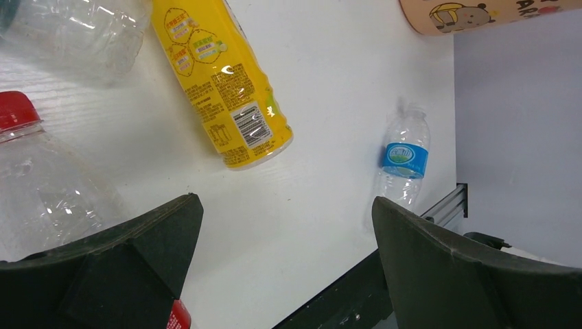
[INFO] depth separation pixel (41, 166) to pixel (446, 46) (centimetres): 43.2
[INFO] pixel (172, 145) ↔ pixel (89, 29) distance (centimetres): 10.1
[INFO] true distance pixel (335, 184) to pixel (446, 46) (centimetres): 44.7
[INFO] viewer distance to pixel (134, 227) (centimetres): 9.8
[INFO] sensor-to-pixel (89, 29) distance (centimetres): 20.9
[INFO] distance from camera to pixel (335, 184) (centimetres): 41.1
